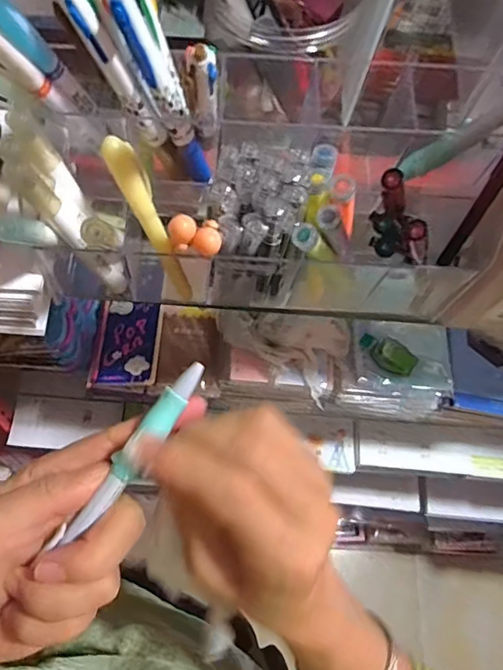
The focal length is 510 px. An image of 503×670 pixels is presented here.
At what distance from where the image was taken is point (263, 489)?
195 mm

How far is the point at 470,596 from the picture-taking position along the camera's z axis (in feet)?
4.632

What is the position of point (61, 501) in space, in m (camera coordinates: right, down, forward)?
(-0.084, 0.073, 0.208)

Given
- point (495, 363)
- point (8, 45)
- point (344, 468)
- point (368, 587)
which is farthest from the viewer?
point (368, 587)

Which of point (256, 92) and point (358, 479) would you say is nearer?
point (256, 92)

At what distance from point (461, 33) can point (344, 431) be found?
0.442 meters

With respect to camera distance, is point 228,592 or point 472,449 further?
point 472,449

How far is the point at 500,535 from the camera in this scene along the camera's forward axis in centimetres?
116.1

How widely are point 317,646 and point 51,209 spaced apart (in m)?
0.267

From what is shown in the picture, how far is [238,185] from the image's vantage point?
0.909 ft

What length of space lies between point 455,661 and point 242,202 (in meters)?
1.568

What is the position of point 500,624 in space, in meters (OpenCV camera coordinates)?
(0.652, 0.774, 1.366)

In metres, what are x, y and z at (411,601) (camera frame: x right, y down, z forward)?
(0.400, 0.682, 1.286)

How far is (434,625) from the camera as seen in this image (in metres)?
1.294

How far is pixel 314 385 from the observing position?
1.548ft

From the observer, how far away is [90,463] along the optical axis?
22.2 centimetres

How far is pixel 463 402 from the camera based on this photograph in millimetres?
530

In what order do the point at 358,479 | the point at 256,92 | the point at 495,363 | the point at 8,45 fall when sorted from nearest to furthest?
the point at 8,45, the point at 256,92, the point at 495,363, the point at 358,479

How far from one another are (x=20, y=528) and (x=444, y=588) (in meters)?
1.410

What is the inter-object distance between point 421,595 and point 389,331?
3.443 feet

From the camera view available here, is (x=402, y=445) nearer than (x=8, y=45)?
No

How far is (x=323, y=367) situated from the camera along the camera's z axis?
0.487 m

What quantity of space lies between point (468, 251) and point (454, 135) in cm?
6.7
